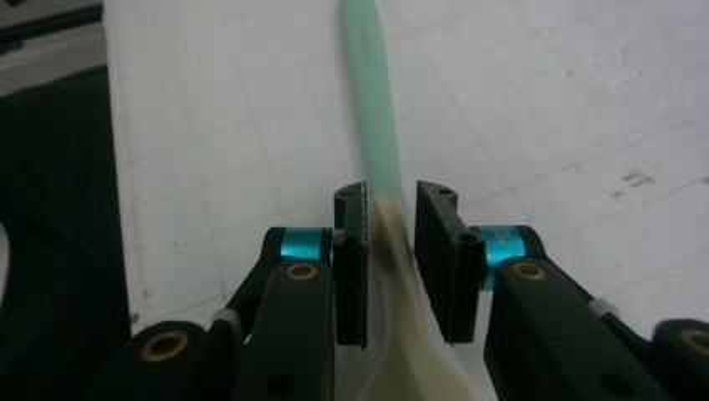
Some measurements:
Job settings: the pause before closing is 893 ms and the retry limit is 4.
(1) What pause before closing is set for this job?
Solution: The pause before closing is set to 893 ms.
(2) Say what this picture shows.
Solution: A black robot gripper is positioned around a utensil with a green handle and a cream-colored lower part on a white surface.
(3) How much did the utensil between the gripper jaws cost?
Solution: The photo can't show that.
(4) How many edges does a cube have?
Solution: Twelve edges
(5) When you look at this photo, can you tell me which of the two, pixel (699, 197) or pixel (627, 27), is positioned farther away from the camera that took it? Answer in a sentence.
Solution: Pixel (627, 27) is deeper.
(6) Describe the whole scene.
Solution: Two black gripper jaws with shiny blue parts sit on either side of a two-tone utensil, which is pale green at the far end and cream nearer the camera. It lies on a white surface marked with faint grid lines and a few dark scuffs. A dark area is visible past the surface's left edge.
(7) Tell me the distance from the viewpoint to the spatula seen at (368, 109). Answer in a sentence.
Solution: The spatula seen at (368, 109) sits about 134 mm away.
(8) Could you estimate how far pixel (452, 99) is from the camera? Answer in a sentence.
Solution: The camera is 135 mm from pixel (452, 99).
